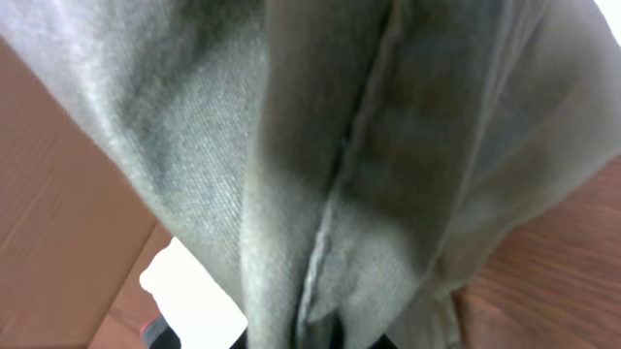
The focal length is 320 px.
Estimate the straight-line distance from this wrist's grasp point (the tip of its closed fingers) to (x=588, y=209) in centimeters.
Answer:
35.8

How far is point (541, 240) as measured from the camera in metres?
0.320

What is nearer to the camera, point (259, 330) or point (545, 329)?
point (259, 330)

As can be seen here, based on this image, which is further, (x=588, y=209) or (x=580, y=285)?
(x=588, y=209)

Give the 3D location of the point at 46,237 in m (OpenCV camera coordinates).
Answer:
(-0.370, 0.086, 0.432)

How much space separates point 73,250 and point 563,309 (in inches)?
23.87

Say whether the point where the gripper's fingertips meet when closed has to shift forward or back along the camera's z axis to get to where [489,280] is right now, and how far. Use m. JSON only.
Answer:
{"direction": "forward", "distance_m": 0.226}

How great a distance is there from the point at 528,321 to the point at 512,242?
0.248 ft

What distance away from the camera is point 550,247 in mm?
315

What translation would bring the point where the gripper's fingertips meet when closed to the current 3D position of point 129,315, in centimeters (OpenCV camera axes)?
(-27.3, 17.6, 37.1)

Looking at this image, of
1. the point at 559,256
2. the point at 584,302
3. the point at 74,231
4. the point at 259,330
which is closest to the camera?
the point at 259,330

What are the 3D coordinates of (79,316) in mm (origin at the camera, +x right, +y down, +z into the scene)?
(-349, 211, 465)

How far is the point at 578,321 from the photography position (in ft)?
0.930

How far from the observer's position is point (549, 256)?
31.2 cm

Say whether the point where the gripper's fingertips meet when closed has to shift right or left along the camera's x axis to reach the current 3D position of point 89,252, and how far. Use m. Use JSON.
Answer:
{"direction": "left", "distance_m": 0.335}

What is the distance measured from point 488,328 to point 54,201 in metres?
0.559

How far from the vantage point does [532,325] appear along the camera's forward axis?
11.55 inches

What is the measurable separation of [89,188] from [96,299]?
0.564 feet

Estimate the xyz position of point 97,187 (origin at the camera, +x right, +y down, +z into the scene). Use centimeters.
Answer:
(-32.4, 1.9, 47.1)

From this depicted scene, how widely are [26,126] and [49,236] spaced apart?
0.151 metres

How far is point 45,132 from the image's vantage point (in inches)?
16.62

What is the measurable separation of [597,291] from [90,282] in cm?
63.0

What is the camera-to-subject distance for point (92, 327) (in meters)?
0.476

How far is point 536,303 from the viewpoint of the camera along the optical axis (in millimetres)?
300

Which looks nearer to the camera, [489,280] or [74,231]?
[489,280]

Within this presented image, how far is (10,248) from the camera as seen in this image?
40.8cm

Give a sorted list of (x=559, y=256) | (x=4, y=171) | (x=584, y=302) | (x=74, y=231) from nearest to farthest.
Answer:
(x=584, y=302) < (x=559, y=256) < (x=4, y=171) < (x=74, y=231)
